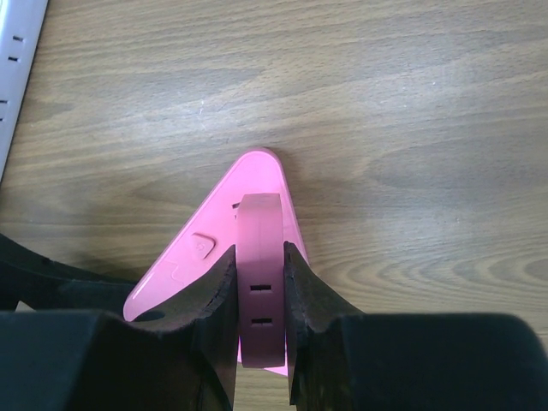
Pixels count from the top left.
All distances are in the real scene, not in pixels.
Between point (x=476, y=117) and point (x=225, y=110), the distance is 15.0 centimeters.
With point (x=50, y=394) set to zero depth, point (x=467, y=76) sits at 16.0 centimeters.
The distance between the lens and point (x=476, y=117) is 19.5 centimeters.
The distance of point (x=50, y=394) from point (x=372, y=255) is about 21.1 centimeters.
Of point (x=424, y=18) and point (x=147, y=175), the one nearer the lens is point (x=424, y=18).
